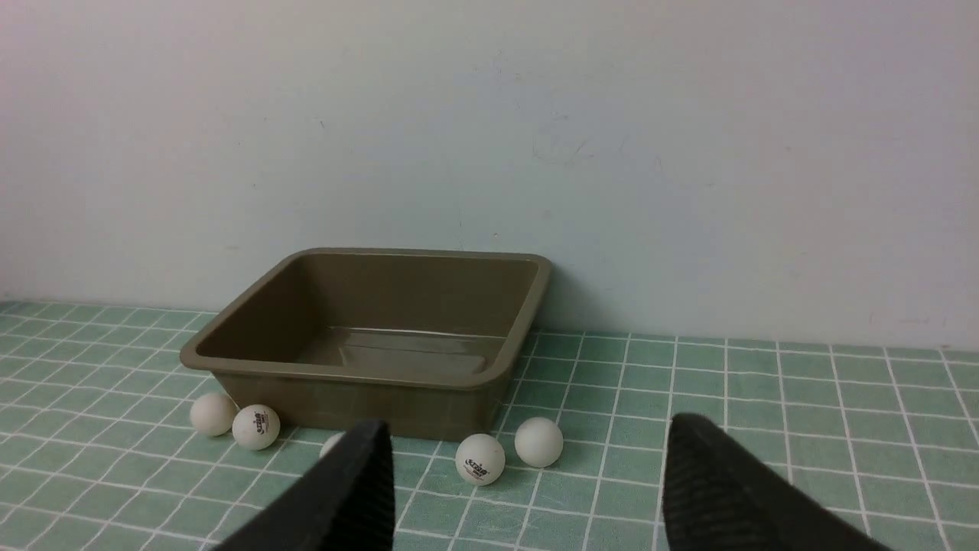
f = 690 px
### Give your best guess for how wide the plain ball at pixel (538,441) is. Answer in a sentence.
The physical width of the plain ball at pixel (538,441) comes out to 39 millimeters.

